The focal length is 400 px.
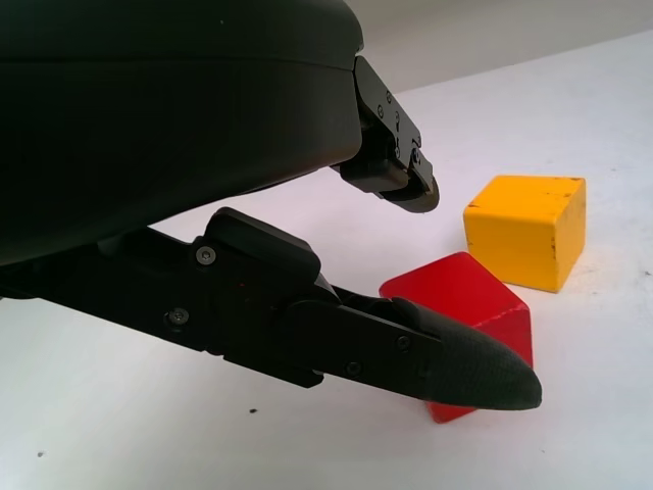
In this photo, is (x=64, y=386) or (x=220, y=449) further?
(x=64, y=386)

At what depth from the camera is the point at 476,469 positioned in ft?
0.49

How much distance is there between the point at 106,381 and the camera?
26.4 cm

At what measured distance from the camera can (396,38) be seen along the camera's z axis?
59.9 centimetres

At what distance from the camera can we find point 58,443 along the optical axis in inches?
9.04

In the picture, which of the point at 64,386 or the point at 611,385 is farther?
the point at 64,386

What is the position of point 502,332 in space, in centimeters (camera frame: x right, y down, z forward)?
(6.6, 3.4, 14.8)

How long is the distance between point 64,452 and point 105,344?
3.55 inches

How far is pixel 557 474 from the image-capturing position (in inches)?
5.45

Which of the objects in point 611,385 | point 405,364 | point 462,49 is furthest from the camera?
point 462,49

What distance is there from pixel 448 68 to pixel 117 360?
567 millimetres

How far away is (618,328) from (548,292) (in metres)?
0.04

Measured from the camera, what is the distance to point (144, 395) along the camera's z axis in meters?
0.24

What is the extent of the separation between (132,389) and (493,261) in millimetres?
229

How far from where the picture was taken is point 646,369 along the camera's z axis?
0.16m

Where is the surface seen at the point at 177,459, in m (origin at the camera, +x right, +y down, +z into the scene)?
(-0.073, 0.107, 0.195)

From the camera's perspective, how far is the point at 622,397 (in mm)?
152

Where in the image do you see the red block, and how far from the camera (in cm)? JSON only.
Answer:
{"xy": [480, 300], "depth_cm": 15.4}
